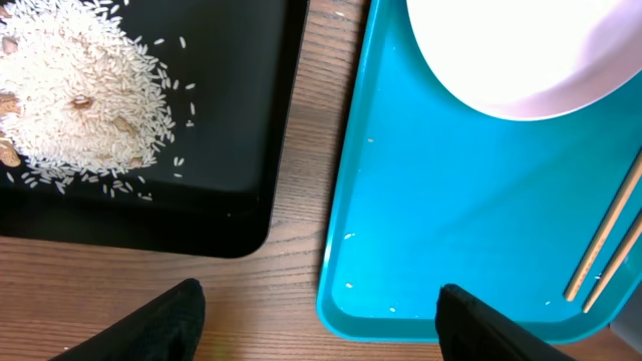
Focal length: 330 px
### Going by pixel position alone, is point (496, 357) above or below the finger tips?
Point (496, 357) appears below the finger tips in the image.

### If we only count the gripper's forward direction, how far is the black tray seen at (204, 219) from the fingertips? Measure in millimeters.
132 mm or so.

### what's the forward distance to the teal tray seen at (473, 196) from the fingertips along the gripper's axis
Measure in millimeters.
Approximately 158 mm.

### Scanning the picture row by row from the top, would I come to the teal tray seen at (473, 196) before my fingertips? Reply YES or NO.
YES.

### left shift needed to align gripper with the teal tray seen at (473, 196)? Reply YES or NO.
NO

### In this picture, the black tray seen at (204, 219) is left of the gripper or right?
My answer: left.

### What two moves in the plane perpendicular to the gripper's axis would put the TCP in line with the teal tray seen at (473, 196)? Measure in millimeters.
To line the gripper up with the teal tray seen at (473, 196) in its own frame, it should move 122 mm to the right and 53 mm down.

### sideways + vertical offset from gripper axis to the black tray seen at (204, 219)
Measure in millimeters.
You'd move 86 mm to the left and 58 mm down.

